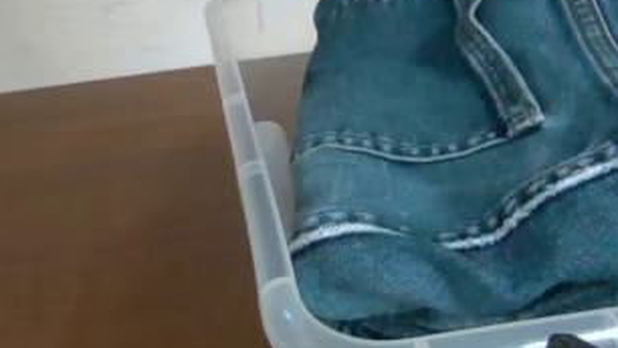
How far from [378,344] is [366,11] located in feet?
0.738

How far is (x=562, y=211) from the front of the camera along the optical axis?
0.195 m

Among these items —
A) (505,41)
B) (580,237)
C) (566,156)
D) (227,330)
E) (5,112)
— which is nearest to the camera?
(580,237)

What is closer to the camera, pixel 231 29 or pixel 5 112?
pixel 231 29

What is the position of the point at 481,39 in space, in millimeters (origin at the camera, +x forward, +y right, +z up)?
(294, 74, 59)

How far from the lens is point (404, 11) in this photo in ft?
1.107

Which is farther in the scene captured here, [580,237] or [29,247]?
[29,247]

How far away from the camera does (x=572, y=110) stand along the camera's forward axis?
0.237m

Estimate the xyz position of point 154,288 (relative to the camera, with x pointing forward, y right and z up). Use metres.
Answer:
(0.366, -0.088, -0.064)

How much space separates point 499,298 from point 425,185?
0.182 feet

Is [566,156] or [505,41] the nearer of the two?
[566,156]

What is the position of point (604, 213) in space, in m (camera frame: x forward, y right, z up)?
(0.191, 0.080, -0.010)

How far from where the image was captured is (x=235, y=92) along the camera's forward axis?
0.260 meters

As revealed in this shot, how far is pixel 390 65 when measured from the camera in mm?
310

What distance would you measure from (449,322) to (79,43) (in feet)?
1.616

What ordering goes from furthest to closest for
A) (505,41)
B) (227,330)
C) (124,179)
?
(124,179)
(227,330)
(505,41)

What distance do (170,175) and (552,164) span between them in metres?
0.303

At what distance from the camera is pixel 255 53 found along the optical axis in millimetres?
378

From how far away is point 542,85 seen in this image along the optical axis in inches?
10.12

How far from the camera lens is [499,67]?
0.279m

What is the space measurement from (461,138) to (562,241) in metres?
0.075

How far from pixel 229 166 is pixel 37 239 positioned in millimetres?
140

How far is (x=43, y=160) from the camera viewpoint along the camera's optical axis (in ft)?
1.597
